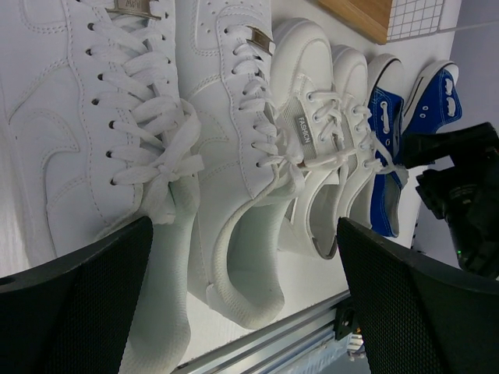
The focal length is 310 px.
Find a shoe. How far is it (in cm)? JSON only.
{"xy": [99, 128], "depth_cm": 14.2}
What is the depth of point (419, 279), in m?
0.08
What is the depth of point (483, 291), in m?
0.06
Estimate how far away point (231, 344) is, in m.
0.36
